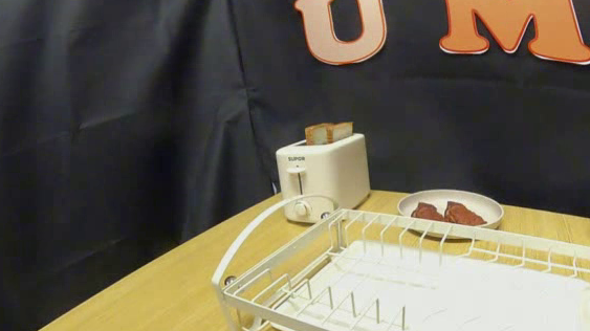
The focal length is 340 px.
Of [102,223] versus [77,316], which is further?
[102,223]

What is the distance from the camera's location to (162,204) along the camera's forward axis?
91.9 cm

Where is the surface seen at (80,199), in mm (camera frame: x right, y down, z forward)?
(-555, 55, 765)

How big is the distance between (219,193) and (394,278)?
69.2cm

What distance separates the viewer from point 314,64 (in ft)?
3.064

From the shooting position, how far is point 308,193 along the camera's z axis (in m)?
0.601

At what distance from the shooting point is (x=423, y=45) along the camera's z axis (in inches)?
28.90

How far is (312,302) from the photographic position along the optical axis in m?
0.356

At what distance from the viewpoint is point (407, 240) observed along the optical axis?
495 millimetres

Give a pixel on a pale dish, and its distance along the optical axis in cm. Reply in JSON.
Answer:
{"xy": [451, 210], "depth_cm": 57.9}

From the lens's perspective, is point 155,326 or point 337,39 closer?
point 155,326

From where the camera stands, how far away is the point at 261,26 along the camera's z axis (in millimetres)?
975

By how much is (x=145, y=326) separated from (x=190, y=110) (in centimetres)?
74.2

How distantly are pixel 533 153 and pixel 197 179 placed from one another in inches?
34.26

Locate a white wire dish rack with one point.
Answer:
[448, 311]

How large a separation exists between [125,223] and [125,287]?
16.61 inches

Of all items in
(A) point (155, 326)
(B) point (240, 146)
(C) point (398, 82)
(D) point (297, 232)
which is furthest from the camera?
(B) point (240, 146)

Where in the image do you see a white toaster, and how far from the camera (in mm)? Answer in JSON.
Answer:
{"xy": [324, 174], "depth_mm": 582}

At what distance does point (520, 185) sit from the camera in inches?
25.84

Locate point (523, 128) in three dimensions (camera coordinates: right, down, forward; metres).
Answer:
(0.480, -0.130, 0.630)
